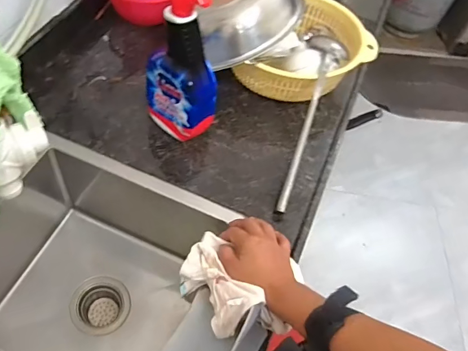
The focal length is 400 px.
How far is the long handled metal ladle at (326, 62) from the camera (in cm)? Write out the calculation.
Endpoints: (317, 33), (284, 214)
Physical size ≈ 30.3 cm
Apparent size = sqrt((317 - 284)^2 + (214 - 33)^2) = 184 px
Distance from the camera = focal length * physical size / apparent size = 400 * 30.3 / 184 = 65.9 cm
